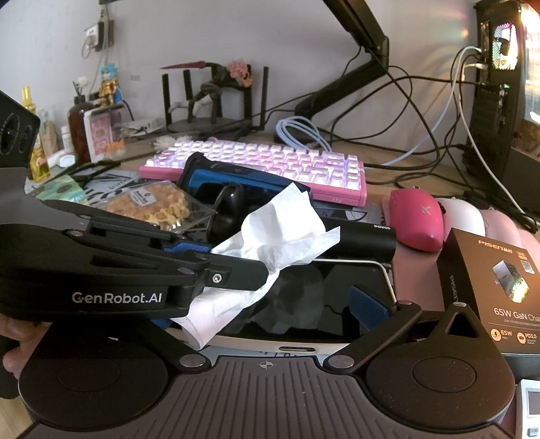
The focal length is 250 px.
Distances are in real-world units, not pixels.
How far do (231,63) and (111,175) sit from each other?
378mm

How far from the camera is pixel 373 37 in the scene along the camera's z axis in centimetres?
34.6

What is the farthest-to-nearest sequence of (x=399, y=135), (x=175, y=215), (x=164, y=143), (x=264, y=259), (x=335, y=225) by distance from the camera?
(x=399, y=135), (x=164, y=143), (x=175, y=215), (x=335, y=225), (x=264, y=259)

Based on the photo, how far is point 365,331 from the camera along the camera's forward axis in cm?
13.8

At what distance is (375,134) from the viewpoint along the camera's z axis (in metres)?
0.52

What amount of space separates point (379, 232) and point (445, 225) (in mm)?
104

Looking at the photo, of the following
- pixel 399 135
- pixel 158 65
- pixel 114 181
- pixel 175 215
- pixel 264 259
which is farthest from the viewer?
pixel 158 65

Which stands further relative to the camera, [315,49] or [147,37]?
[147,37]

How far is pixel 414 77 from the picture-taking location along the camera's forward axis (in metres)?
0.38

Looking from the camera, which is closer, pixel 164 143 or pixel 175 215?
pixel 175 215

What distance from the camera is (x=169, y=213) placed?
0.22m

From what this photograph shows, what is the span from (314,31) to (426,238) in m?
0.51

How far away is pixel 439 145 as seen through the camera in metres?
0.46

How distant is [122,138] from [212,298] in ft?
1.91

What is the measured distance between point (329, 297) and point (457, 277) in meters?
0.10

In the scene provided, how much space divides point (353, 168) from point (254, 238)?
209 mm

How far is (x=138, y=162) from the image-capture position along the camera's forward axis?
0.42 meters

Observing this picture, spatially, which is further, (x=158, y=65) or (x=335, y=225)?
(x=158, y=65)

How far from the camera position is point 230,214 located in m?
0.20

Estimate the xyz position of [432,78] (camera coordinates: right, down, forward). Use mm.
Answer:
(332, -296, 360)

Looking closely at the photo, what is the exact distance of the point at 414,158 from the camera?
466mm

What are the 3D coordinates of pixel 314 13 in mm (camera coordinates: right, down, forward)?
(109, -478, 410)

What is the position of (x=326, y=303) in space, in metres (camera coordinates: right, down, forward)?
(0.039, 0.050, 0.157)
